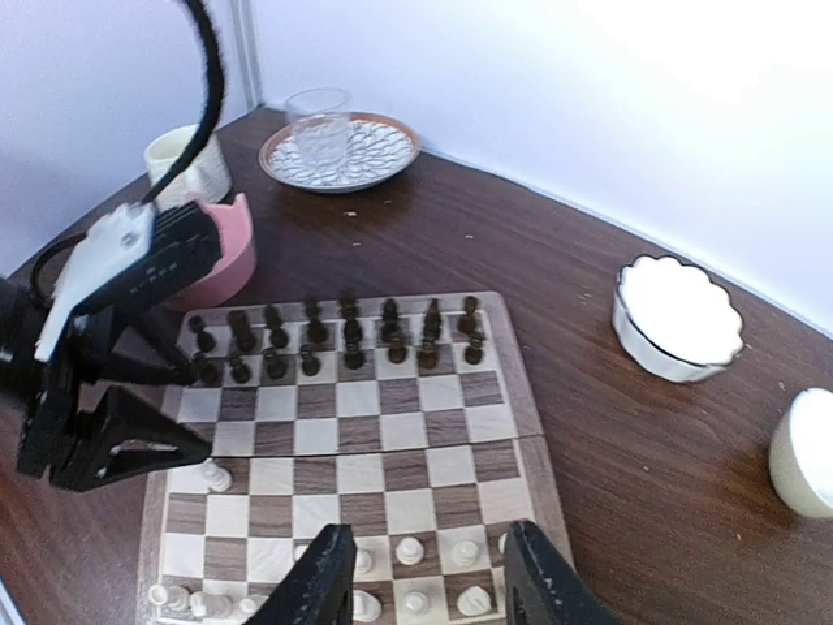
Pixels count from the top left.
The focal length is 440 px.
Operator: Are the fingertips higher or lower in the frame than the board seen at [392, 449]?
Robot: lower
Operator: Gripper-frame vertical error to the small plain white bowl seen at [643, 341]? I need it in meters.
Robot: down by 0.078 m
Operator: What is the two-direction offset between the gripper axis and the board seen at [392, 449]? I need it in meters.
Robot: left by 0.023 m / down by 0.118 m
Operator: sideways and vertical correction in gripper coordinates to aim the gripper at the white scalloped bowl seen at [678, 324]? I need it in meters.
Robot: right by 0.258 m / down by 0.088 m
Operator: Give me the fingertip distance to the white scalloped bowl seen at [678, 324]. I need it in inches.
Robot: 15.9 in
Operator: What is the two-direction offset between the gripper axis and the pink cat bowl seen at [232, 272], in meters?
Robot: left by 0.184 m / down by 0.040 m
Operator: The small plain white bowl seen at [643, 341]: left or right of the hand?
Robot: right
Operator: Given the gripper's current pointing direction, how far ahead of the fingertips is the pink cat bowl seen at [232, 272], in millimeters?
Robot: 312 mm
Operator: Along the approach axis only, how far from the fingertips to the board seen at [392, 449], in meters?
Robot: 0.166 m
